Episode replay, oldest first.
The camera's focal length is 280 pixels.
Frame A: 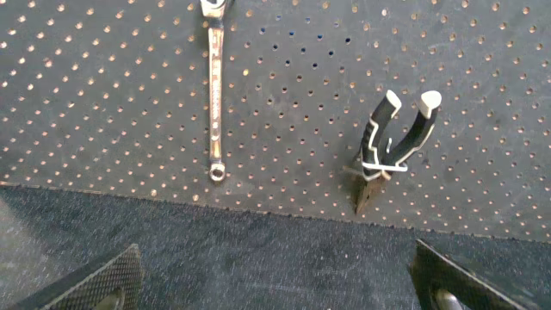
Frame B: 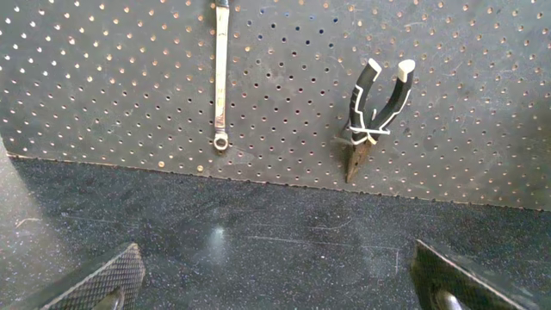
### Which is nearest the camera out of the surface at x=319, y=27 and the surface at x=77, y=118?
the surface at x=319, y=27

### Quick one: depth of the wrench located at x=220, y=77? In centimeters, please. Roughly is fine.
32 centimetres

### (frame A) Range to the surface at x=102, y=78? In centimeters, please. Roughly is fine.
28 centimetres

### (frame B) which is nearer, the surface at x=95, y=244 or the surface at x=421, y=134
the surface at x=95, y=244

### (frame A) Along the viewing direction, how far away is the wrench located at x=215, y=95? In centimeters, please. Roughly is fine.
28 centimetres

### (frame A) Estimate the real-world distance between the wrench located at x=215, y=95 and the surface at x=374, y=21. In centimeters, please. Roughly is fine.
16 centimetres

